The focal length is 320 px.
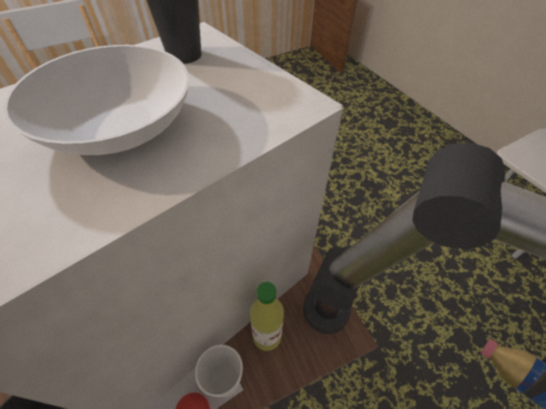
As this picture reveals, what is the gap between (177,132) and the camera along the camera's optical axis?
37.0 cm

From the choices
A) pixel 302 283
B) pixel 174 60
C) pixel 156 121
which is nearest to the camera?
pixel 156 121

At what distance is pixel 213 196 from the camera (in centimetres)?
33.6

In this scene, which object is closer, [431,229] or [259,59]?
[431,229]

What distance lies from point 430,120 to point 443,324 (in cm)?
164.1

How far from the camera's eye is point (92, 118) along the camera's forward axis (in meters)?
0.377

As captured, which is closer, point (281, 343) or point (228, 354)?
point (228, 354)

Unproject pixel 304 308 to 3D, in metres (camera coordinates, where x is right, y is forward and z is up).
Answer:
(0.068, 0.681, -0.220)

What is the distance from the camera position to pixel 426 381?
4.582 feet

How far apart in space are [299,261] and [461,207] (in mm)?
403

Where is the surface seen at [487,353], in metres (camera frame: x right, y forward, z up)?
(0.364, 0.546, -0.253)

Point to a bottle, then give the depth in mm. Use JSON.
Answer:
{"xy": [266, 318], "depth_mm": 534}

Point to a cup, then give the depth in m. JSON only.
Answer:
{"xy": [218, 371], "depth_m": 0.629}

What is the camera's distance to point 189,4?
407 mm

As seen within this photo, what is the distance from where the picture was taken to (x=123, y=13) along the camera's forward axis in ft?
7.468

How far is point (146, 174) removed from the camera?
0.328 metres

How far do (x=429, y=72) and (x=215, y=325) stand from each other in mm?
2629

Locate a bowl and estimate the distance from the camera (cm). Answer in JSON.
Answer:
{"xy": [98, 99], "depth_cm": 39.6}

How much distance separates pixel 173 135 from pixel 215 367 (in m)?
0.468

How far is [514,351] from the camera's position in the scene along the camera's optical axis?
20.76 inches
